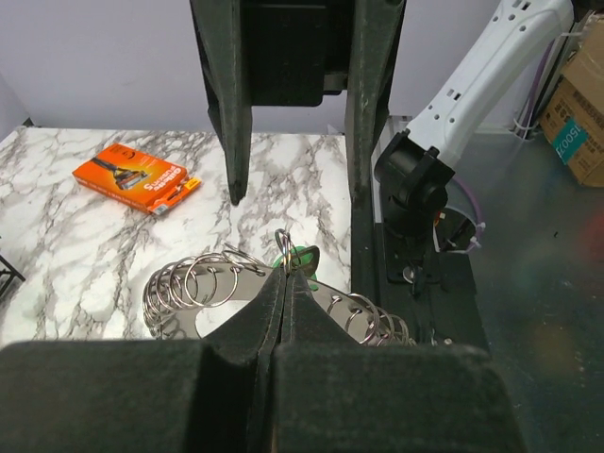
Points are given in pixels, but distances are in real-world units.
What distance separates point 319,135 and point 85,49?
1.554 feet

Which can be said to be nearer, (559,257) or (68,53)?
(559,257)

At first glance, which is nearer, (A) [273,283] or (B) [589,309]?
(A) [273,283]

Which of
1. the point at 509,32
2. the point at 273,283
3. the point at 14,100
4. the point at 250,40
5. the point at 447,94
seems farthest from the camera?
the point at 14,100

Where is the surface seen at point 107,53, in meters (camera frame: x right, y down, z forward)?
(-0.376, -0.339, 0.697)

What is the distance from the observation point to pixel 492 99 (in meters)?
0.405

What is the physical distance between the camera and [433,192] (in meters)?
0.436

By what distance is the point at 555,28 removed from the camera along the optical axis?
369mm

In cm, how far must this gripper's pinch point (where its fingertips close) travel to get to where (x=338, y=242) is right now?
39.6

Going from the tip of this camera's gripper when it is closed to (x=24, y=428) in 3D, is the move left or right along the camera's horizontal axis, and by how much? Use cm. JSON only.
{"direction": "left", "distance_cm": 1.6}

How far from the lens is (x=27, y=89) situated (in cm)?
76.8

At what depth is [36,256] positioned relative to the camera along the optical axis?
0.535 m

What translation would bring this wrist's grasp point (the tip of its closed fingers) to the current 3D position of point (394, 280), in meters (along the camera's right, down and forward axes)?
(0.124, 0.047, 0.338)

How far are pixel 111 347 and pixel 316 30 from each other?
0.166 m

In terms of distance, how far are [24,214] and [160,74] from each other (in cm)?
35.4

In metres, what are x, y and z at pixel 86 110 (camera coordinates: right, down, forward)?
(-0.474, -0.261, 0.794)

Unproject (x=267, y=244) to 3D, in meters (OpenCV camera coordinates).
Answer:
(-0.054, 0.020, 0.541)

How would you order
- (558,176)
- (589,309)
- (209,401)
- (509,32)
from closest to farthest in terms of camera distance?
1. (209,401)
2. (509,32)
3. (589,309)
4. (558,176)

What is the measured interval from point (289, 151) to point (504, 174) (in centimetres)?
38.2

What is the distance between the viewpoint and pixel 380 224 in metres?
0.557

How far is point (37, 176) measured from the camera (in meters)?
0.663

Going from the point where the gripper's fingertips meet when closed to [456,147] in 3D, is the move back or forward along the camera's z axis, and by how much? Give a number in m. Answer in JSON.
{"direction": "forward", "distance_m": 0.273}

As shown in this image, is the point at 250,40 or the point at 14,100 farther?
the point at 14,100

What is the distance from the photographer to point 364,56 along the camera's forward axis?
13.9 cm

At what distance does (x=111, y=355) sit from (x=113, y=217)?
0.625 metres

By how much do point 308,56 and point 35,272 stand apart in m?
0.531

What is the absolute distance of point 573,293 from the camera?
1.548 ft
